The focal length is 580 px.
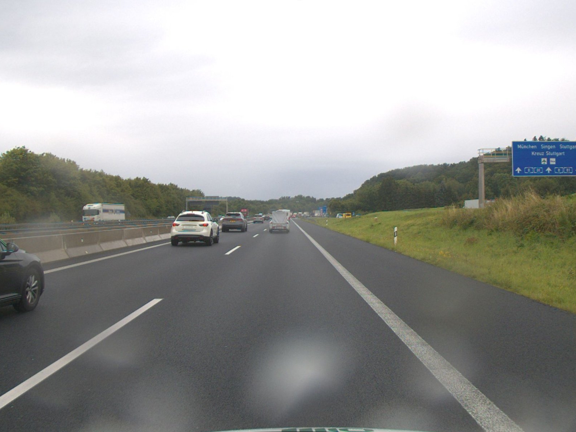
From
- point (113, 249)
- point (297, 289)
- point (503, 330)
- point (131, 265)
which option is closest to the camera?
point (503, 330)

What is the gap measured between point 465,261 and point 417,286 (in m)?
7.50

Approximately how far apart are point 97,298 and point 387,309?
519 centimetres

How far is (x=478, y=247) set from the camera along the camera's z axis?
2419 centimetres

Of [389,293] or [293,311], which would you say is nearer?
[293,311]

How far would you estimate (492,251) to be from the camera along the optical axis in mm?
22347

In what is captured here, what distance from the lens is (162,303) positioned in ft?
33.5

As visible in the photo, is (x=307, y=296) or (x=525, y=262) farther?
(x=525, y=262)

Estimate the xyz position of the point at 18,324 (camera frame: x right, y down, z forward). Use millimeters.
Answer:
(-3793, 1454, 8246)

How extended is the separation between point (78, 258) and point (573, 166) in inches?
2546

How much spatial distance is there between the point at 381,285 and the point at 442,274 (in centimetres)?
304

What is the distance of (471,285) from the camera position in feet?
42.4

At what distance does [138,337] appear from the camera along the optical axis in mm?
7441

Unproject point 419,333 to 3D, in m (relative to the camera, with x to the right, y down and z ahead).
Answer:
(1.71, 1.46, 7.55)

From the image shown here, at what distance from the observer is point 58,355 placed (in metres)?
6.43

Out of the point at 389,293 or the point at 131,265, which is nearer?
the point at 389,293

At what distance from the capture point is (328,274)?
49.0 feet

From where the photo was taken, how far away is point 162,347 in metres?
6.81

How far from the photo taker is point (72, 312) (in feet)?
30.1

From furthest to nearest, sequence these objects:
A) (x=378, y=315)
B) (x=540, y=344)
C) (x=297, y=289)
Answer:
1. (x=297, y=289)
2. (x=378, y=315)
3. (x=540, y=344)

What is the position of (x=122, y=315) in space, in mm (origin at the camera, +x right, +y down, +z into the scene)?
(-2495, 1432, 8810)

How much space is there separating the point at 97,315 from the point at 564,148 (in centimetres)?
7076

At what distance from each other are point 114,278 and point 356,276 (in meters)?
5.89
